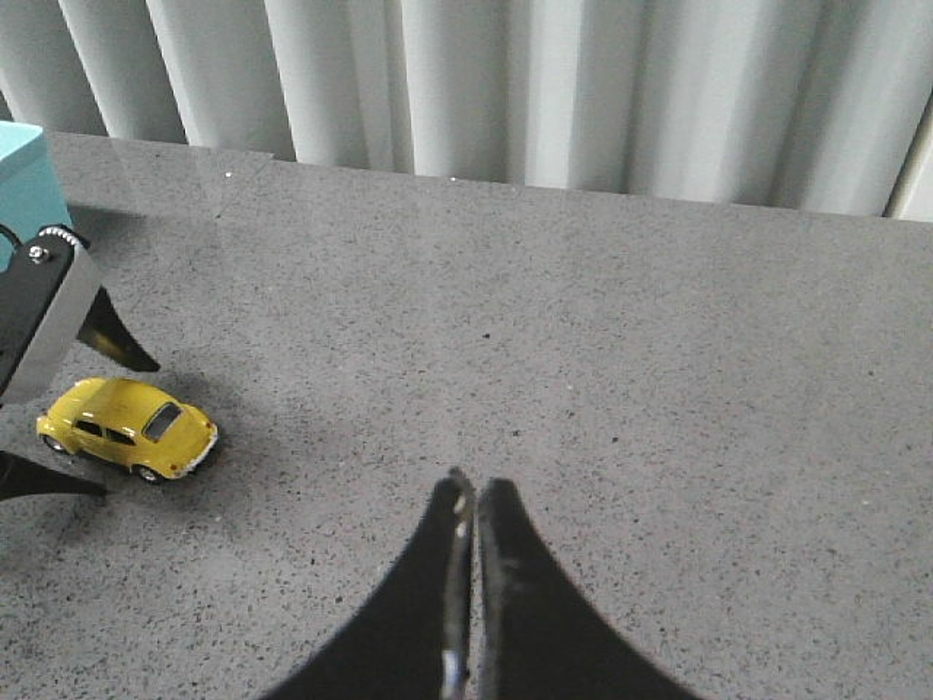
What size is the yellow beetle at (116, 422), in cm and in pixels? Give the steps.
Actual span ≈ 9.7 cm
Endpoints: (55, 402), (207, 453)
Apparent span = √((207 − 55)² + (453 − 402)²) = 160 px
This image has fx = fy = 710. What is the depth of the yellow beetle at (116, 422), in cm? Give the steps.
Distance from the camera = focal length × actual span / apparent span = 710 × 9.7 / 160 = 43.0 cm
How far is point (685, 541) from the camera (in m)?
0.381
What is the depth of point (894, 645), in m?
0.338
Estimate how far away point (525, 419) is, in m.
0.447
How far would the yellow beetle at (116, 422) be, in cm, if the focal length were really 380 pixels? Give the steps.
Distance from the camera = focal length × actual span / apparent span = 380 × 9.7 / 160 = 23.0 cm
